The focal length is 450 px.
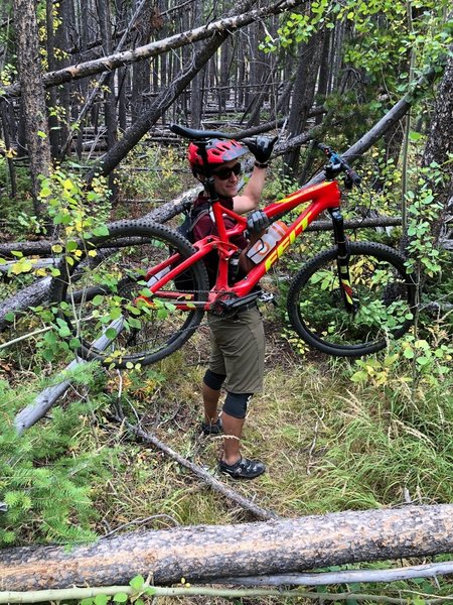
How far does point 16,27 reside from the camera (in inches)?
208

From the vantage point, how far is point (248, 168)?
6.46 meters

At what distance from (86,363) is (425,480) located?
92.1 inches

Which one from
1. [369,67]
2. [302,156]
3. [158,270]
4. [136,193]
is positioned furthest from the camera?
[136,193]

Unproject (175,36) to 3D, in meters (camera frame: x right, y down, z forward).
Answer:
(-0.64, -3.33, 5.69)

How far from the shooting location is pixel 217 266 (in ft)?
10.8

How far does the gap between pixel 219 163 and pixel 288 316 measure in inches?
63.7

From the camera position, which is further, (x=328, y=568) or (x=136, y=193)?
(x=136, y=193)

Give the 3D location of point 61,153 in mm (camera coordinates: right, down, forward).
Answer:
(-2839, -2562, 7828)

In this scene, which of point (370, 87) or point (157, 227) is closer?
point (157, 227)

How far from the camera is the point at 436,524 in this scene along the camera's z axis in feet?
7.34

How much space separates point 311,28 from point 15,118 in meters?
10.0

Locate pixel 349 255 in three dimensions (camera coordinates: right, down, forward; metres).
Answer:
(0.99, -0.38, 3.64)

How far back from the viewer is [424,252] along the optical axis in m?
3.26

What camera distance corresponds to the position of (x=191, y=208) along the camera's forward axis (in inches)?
126

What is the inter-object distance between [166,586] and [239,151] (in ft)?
7.89

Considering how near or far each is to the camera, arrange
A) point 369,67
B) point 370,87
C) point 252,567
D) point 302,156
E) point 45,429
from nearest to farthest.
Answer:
point 252,567 < point 45,429 < point 369,67 < point 370,87 < point 302,156

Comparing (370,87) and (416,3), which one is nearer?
(416,3)

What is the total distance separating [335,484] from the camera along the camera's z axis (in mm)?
3018

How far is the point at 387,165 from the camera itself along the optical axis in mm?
4879

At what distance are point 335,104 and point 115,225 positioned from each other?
4650 millimetres

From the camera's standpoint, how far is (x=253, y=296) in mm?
3000

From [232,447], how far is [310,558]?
1084mm
